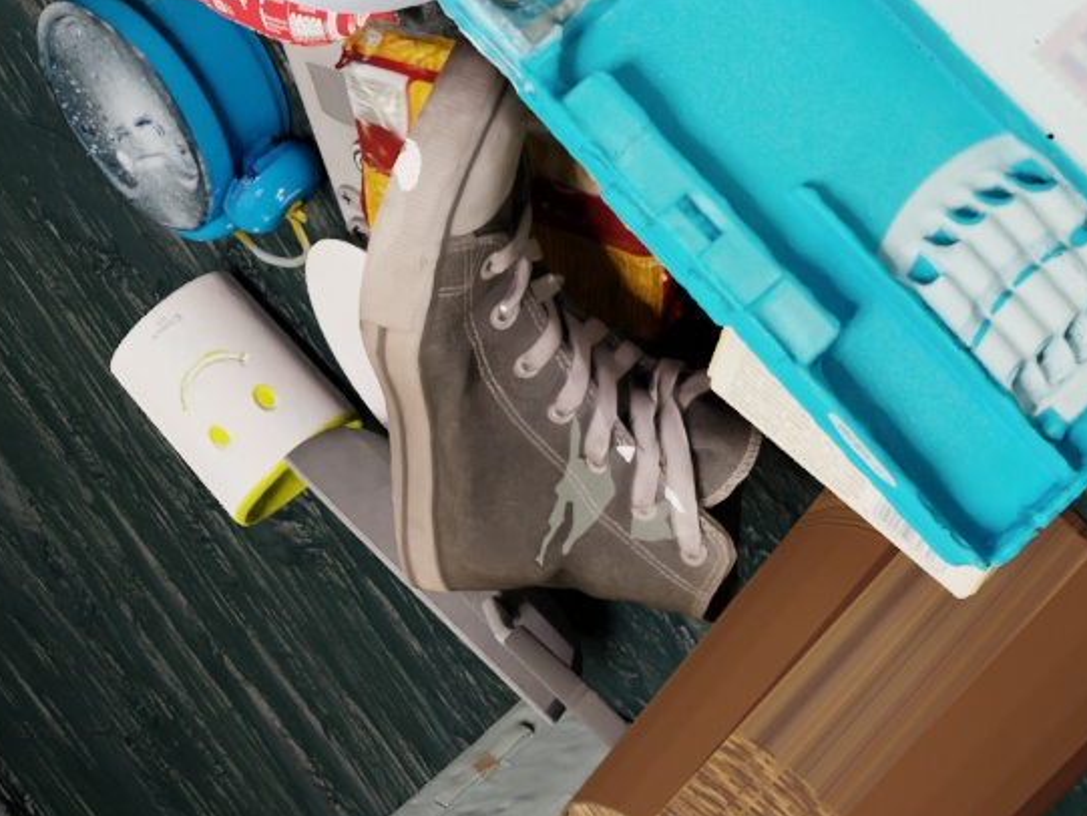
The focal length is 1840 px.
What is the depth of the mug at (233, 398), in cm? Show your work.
Endpoints: (147, 313), (302, 488)
Physical size ≈ 12.0 cm
Apparent size = √((302 - 147)² + (488 - 313)²) = 234 px
Depth = focal length · physical size / apparent size = 1840 · 12.0 / 234 = 94.4 cm
